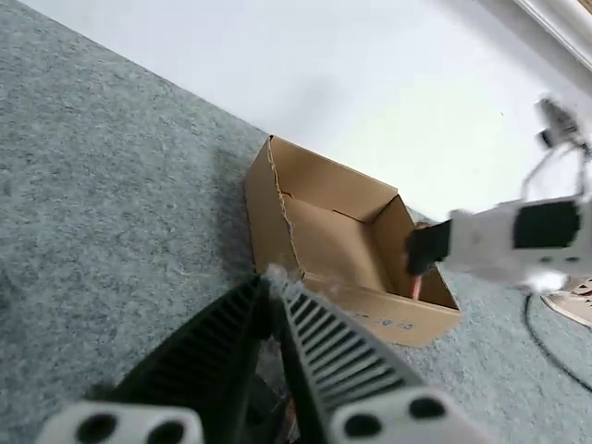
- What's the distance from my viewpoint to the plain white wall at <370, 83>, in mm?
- Somewhere near 446 mm.
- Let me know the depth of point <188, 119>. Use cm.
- Close to 39.8 cm.
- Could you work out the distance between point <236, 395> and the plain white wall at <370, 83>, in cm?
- roughly 41.3 cm
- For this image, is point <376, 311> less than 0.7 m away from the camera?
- Yep
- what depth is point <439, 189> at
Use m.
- Roughly 0.539 m from the viewpoint.
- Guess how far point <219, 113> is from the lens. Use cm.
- Approximately 44.3 cm.
